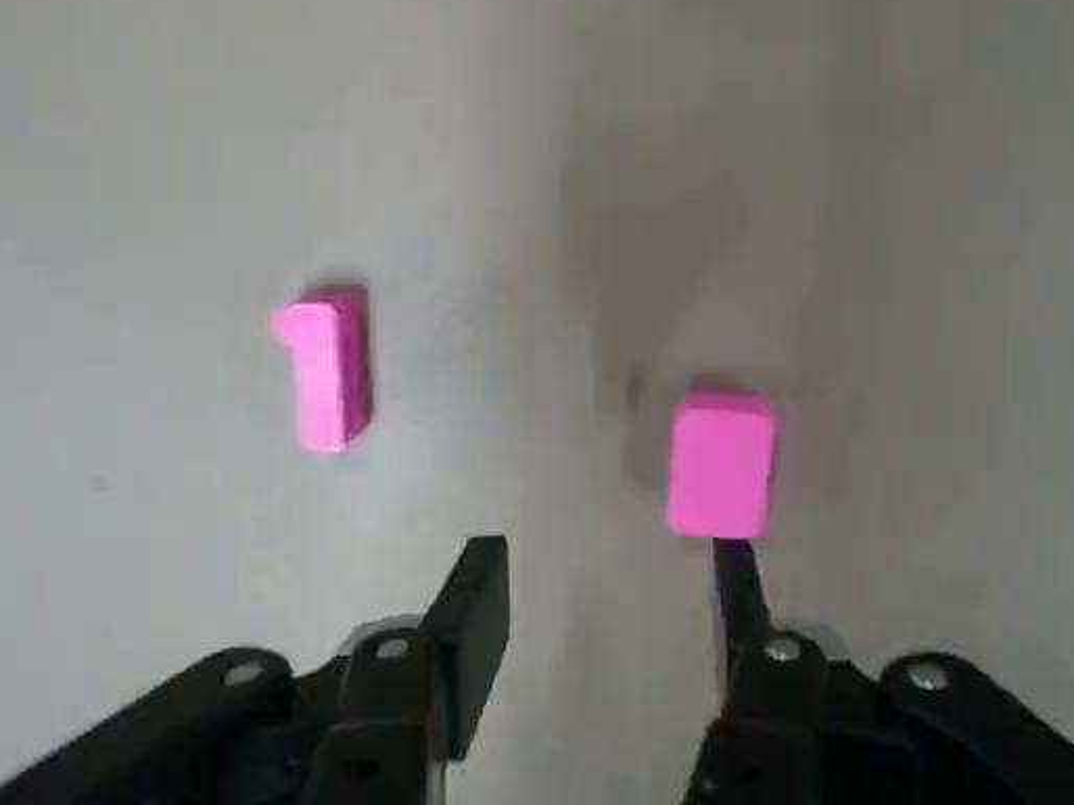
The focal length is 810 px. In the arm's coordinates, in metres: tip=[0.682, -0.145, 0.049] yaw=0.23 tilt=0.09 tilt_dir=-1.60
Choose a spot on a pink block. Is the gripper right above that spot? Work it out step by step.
Pink block: at (724, 465)
Going straight down, the gripper lands at: (630, 472)
Offset right in the image ≈ 0.023 m
Offset up in the image ≈ 0.007 m
Image right, in the arm's axes = (cos(yaw), sin(yaw)) = (cos(0.23), sin(0.23)) = (0.974, 0.228)
Image up, in the arm's axes = (-sin(yaw), cos(yaw)) = (-0.228, 0.974)
Move = offset right × image right + offset up × image up = 0.023 × (0.974, 0.228) + 0.007 × (-0.228, 0.974) = (0.021, 0.012) m
Target = tip + move = (0.682, -0.145) + (0.021, 0.012) = (0.703, -0.133) m
Distance to move = √(0.021² + 0.012²) = 0.024 m
Lined up (within 0.02 m)? 0.024 ≥ 0.02, so no
